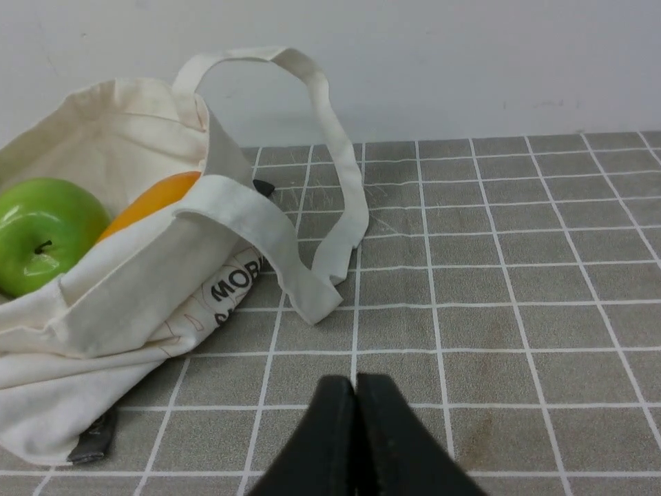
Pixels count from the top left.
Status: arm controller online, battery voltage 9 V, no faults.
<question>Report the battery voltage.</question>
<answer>9 V</answer>
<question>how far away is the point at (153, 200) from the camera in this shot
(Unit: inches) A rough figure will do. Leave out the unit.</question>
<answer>15</answer>
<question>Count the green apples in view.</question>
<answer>There is one green apple.</answer>
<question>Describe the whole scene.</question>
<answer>A cream fabric bag with printed dark lettering lies open on a grey tiled surface, holding a green apple and a smooth orange item. Its strap loops out over the tiles, and a plain pale wall is behind. Dark gripper fingers show at the bottom edge.</answer>
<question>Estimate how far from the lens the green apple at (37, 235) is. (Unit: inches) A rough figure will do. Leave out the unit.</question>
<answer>15</answer>
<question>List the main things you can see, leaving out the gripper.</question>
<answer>Cream fabric bag, green apple, orange item, tiled surface</answer>
